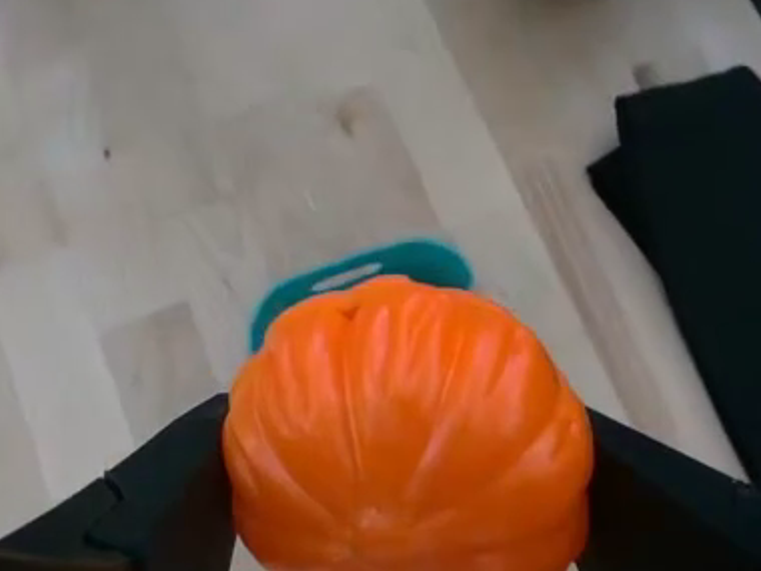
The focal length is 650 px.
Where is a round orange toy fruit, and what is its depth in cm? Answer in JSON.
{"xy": [409, 443], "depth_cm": 7.4}
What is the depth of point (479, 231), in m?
0.347
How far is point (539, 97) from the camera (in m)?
0.365
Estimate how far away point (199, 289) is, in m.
0.335
